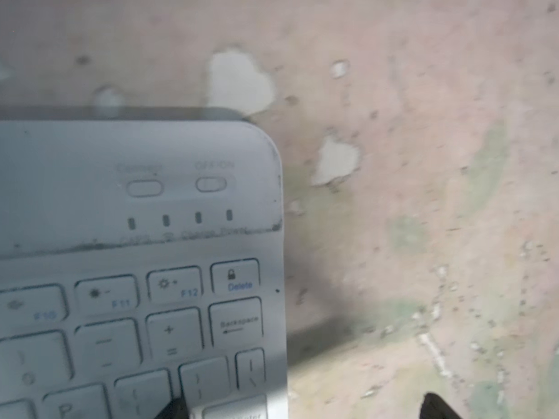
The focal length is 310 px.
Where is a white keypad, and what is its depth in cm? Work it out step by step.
Location: (173, 328)
Endpoints: (171, 311), (179, 358)
Span in the image = √((179 - 171)² + (358 - 311)²) = 48 px
Physical span ≈ 1.3 cm
Distance from the camera = focal length × physical span / span in the image = 310 × 1.3 / 48 = 8.4 cm
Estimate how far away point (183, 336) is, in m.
0.09
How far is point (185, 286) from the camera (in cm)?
8.2
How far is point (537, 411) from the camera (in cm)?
16.4
